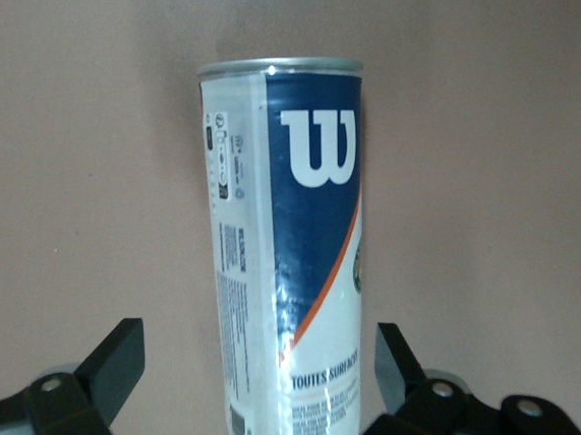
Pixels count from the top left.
Prompt: Does reaching the can mean moving the hand left or right?
Response: The answer is right.

Prompt: Tell me whether the hand should shift up or down, as the wrist camera sees it, to point at the can.
Response: Up, in the camera frame.

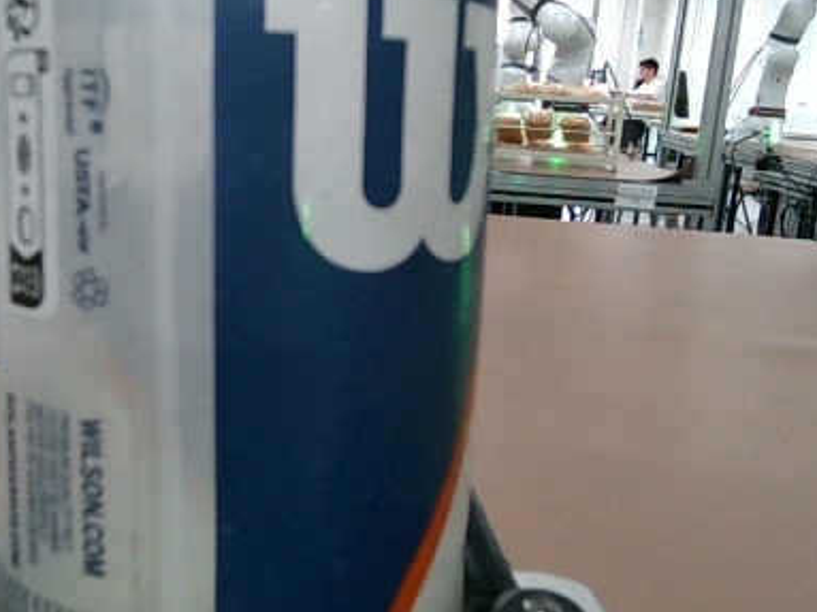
Prompt: Tell me whether the hand should shift up or down, as the wrist camera sees it, to point at the can.
Response: Up, in the camera frame.

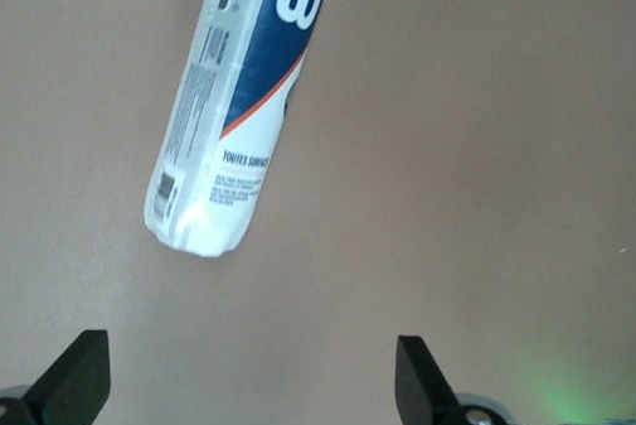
Prompt: Tell me whether the hand should shift up or down, as the wrist camera sees it, to point at the can.
Response: Up, in the camera frame.

